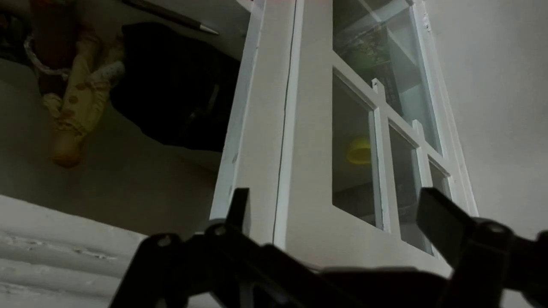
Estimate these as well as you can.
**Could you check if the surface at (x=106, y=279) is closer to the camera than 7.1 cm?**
No

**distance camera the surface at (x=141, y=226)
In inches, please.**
Approximately 23.7 in

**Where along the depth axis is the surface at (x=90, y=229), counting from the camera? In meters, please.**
Approximately 0.165 m

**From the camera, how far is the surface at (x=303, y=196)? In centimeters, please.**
Approximately 27.0 cm

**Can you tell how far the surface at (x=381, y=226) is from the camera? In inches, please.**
Approximately 14.3 in

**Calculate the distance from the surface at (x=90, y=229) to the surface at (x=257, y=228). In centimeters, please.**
Approximately 11.0 cm

